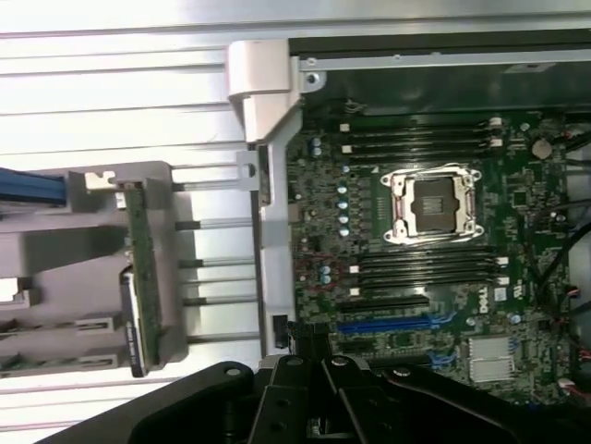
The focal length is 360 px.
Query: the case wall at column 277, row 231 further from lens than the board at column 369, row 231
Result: Nope
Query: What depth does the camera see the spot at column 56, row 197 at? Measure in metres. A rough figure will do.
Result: ~0.32 metres
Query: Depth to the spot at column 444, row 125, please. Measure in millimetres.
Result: ~361 millimetres
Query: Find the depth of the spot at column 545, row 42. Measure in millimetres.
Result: ~211 millimetres
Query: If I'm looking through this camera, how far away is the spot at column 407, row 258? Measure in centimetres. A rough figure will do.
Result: ~37 centimetres
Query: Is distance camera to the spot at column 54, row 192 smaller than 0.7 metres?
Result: Yep
